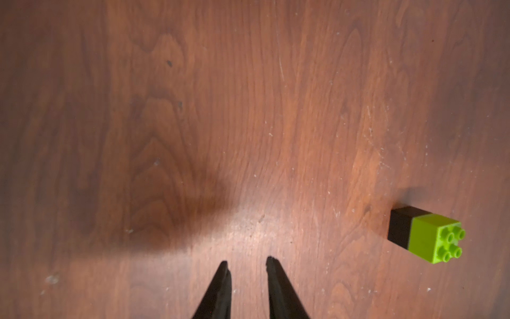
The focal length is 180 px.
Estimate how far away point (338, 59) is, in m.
0.137
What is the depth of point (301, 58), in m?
0.128
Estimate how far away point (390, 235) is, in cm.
18.0
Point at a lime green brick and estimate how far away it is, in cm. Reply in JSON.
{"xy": [438, 231], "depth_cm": 14.9}
